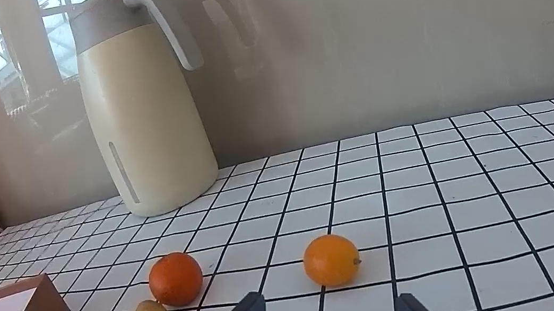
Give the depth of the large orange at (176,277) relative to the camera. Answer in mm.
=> 267 millimeters
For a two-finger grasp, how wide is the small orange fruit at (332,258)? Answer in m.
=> 0.035 meters
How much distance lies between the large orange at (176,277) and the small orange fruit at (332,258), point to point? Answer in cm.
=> 11.6 centimeters
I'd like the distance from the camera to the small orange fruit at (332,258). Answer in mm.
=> 246 millimeters
